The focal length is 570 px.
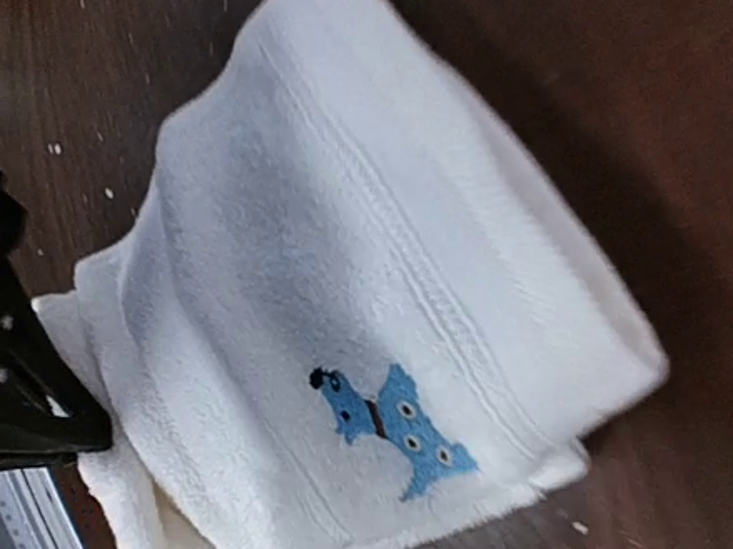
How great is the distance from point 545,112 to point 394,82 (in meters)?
0.037

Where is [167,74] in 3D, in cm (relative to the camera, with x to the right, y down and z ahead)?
(-7.3, -7.3, 19.0)

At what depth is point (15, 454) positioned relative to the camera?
0.151 meters

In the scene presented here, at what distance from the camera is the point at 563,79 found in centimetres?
12.2

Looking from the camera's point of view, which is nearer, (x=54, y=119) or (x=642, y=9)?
(x=642, y=9)

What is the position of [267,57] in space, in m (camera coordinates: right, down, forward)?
(-0.026, -0.055, 0.137)

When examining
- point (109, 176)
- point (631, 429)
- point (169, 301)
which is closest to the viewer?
point (631, 429)

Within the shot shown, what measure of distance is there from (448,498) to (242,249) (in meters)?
0.085

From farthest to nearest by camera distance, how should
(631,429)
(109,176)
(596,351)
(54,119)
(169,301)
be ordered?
(54,119)
(109,176)
(169,301)
(631,429)
(596,351)

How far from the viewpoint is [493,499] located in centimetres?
13.1

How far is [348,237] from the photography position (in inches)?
5.16

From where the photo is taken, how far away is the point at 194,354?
16.5 cm

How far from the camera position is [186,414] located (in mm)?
170

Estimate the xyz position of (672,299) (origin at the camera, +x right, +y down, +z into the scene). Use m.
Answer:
(0.068, 0.005, 0.114)

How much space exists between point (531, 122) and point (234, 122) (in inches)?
3.07

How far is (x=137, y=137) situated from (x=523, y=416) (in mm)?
171

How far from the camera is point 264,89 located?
0.458ft

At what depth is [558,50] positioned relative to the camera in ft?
0.400

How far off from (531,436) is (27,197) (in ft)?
0.873

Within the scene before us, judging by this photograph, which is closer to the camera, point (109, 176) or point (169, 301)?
point (169, 301)

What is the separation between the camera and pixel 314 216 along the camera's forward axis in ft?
0.448

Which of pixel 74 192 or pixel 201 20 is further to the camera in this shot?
pixel 74 192
